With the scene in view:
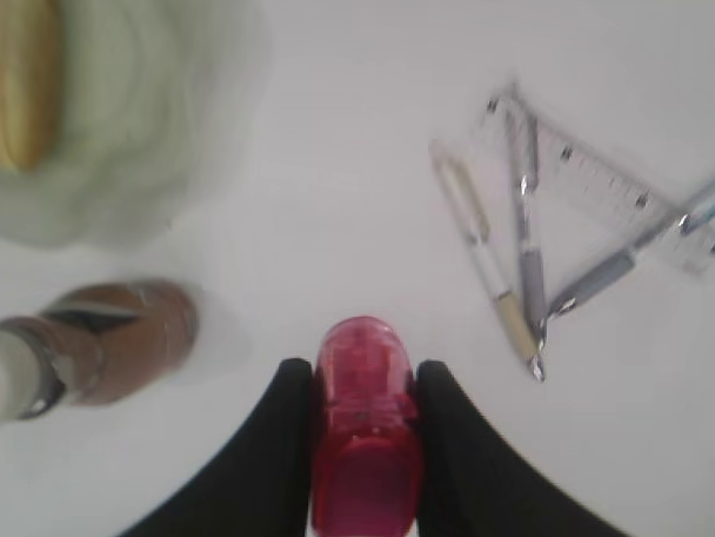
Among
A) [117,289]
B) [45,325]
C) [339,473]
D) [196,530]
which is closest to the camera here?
[196,530]

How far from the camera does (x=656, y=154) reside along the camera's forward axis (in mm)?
336

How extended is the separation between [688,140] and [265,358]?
27.9 centimetres

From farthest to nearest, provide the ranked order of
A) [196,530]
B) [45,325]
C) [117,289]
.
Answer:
[117,289], [45,325], [196,530]

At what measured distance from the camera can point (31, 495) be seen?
0.359 meters

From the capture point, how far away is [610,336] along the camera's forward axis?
1.127 feet

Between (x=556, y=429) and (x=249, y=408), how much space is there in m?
0.183

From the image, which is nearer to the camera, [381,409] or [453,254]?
[381,409]

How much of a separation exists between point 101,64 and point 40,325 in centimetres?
19.0

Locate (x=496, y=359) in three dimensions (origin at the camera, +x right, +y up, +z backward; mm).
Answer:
(83, -54, -347)

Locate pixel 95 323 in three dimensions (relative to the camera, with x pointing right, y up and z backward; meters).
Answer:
(-0.112, -0.023, -0.249)

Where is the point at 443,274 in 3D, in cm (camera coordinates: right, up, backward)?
(5.2, -0.4, -34.5)

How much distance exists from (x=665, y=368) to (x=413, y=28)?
0.247 m

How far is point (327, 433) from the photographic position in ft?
0.295

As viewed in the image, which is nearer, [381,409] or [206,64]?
[381,409]

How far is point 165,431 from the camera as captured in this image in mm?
355

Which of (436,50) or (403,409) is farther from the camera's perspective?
(436,50)

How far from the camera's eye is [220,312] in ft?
1.153

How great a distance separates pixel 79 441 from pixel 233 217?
0.543 ft

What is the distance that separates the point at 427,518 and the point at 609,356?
0.275 m

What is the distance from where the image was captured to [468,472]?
0.079 m

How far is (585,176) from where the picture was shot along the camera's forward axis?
33.8 centimetres

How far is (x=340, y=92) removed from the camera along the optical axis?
13.44 inches
